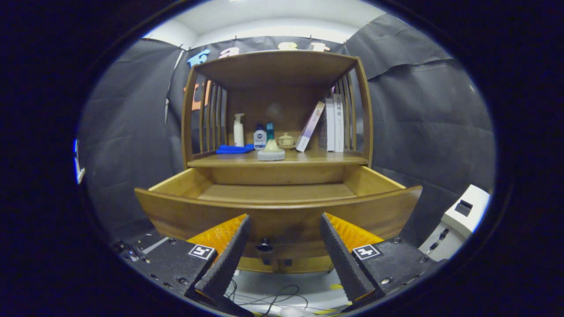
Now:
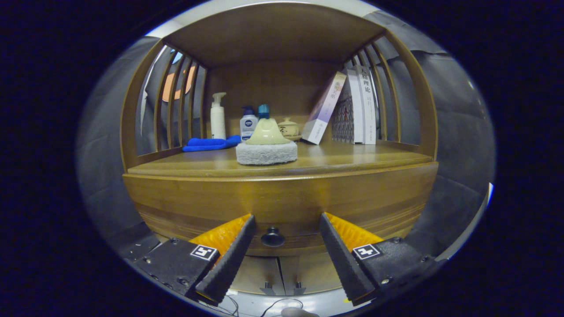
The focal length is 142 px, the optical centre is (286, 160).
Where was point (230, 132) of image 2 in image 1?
[247, 141]
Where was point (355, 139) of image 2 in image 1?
[328, 148]
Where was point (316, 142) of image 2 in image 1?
[302, 151]
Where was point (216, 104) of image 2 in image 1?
[237, 121]
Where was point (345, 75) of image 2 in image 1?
[324, 104]
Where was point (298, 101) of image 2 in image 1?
[294, 120]
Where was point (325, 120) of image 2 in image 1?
[308, 136]
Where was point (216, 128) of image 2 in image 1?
[238, 139]
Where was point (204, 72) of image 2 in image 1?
[226, 94]
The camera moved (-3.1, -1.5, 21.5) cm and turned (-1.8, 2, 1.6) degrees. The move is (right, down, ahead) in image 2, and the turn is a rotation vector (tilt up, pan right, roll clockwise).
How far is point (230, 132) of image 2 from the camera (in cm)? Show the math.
In image 1: (247, 141)
Lens distortion: too large to triangulate
Depth by eye ≈ 46.3 cm
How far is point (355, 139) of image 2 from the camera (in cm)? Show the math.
In image 1: (328, 148)
Lens distortion: too large to triangulate
Depth by eye ≈ 32.2 cm
